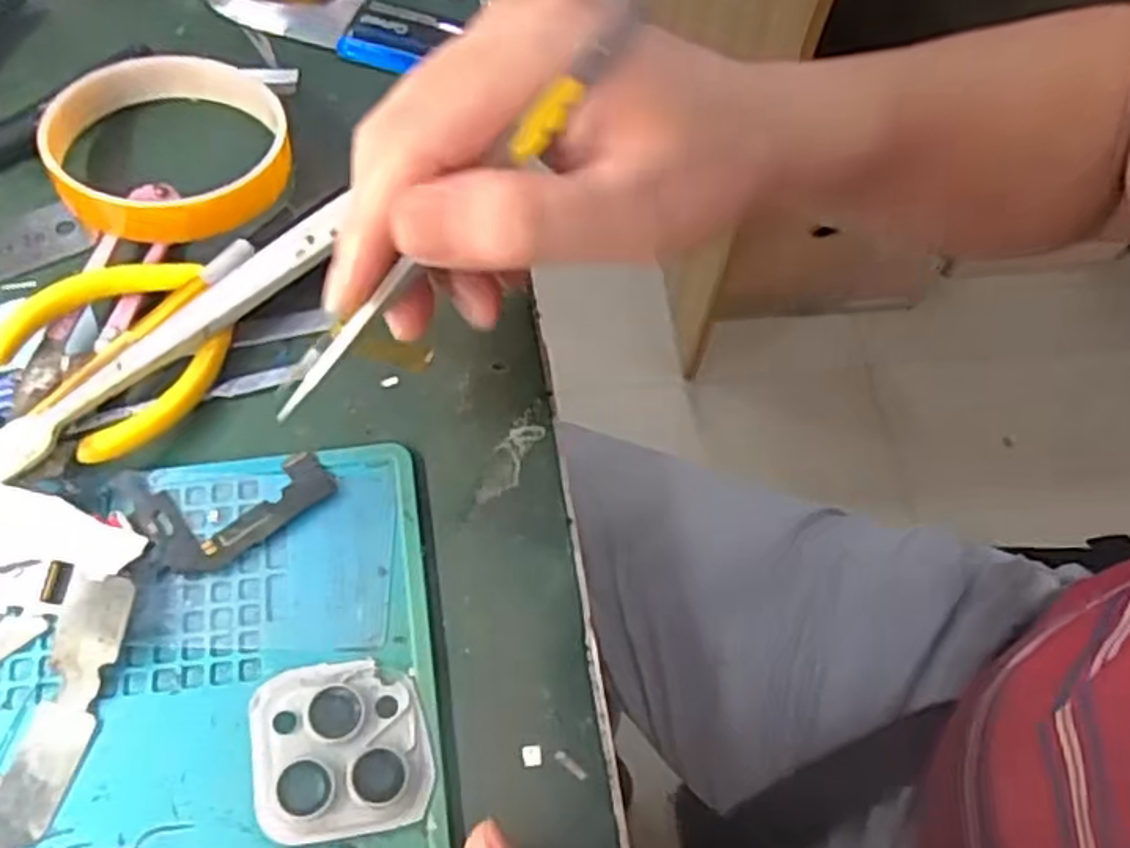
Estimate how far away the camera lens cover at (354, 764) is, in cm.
24.5
